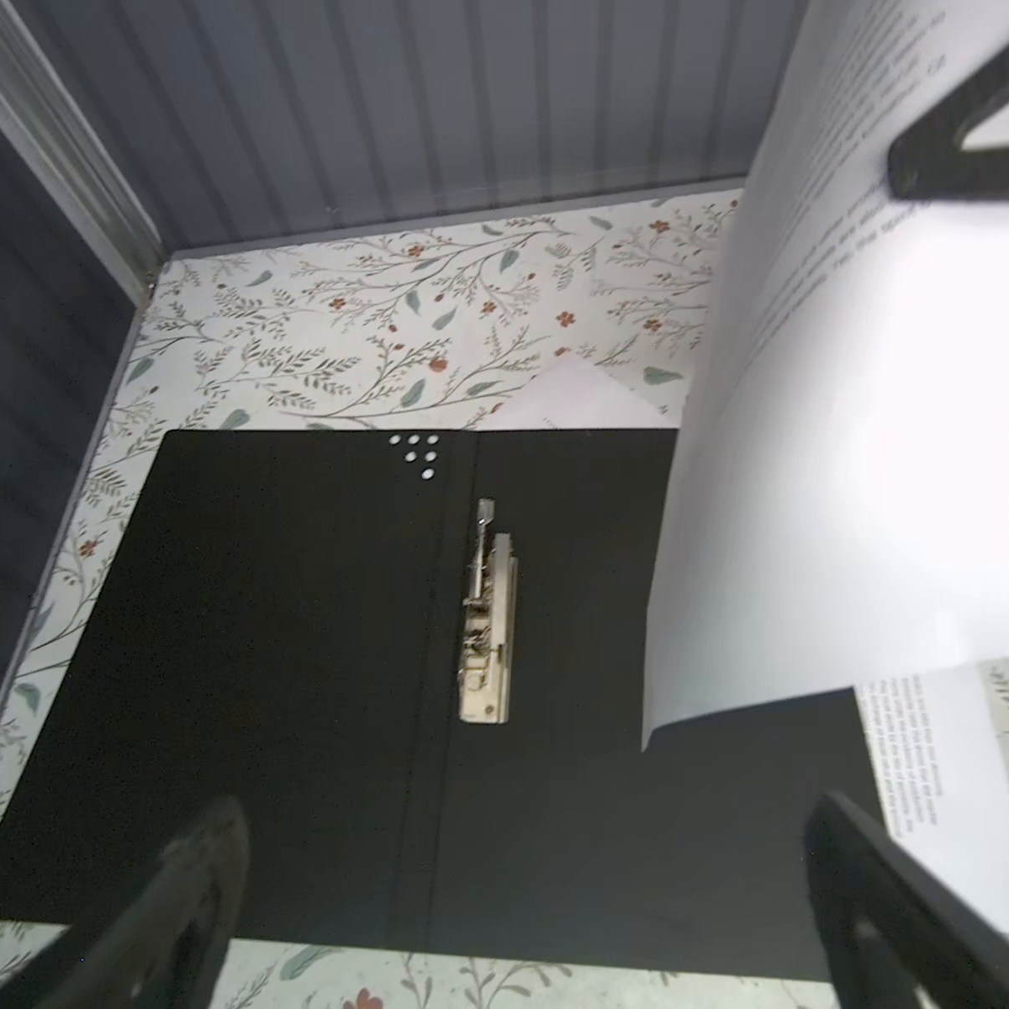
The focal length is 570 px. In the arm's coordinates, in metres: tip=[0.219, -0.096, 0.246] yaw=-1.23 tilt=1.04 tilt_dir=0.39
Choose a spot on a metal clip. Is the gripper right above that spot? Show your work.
Metal clip: pixel (492, 590)
Going straight down, the gripper lands at: (555, 878)
Offset right in the image ≈ -0.035 m
Offset up in the image ≈ 0.148 m
Image right, in the arm's axes = (cos(yaw), sin(yaw)) = (cos(-1.23), sin(-1.23)) = (0.334, -0.942)
Image up, in the arm's axes = (-sin(yaw), cos(yaw)) = (0.942, 0.334)
Move = offset right · image right + offset up · image up = -0.035 · (0.334, -0.942) + 0.148 · (0.942, 0.334) = (0.128, 0.082) m
New position = tip + move = (0.219, -0.096) + (0.128, 0.082) = (0.347, -0.014) m
Distance to move = √(0.128² + 0.082²) = 0.152 m
Lined up (within 0.02 m)? 0.152 ≥ 0.02, so no
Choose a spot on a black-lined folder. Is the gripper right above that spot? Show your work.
Black-lined folder: pixel (262, 678)
Going straight down, the gripper lands at: (555, 878)
Offset right in the image ≈ -0.180 m
Offset up in the image ≈ 0.102 m
Image right, in the arm's axes = (cos(yaw), sin(yaw)) = (cos(-1.23), sin(-1.23)) = (0.334, -0.942)
Image up, in the arm's axes = (-sin(yaw), cos(yaw)) = (0.942, 0.334)
Move = offset right · image right + offset up · image up = -0.180 · (0.334, -0.942) + 0.102 · (0.942, 0.334) = (0.036, 0.204) m
New position = tip + move = (0.219, -0.096) + (0.036, 0.204) = (0.255, 0.108) m
Distance to move = √(0.036² + 0.204²) = 0.207 m
Lined up (within 0.02 m)? 0.207 ≥ 0.02, so no
